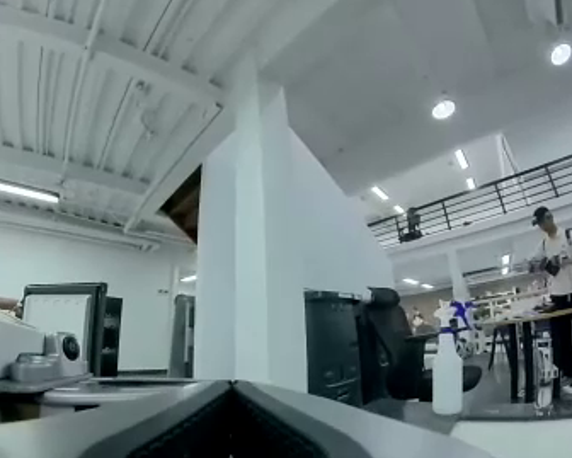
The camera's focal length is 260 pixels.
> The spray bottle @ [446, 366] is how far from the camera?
1.8 feet.
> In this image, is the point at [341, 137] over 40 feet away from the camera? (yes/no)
No.
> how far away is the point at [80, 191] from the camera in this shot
8.9 feet.
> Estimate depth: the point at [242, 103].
4.8 feet.
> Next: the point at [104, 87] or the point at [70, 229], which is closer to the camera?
The point at [104, 87].
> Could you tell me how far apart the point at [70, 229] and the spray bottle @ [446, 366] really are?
14.6 feet.
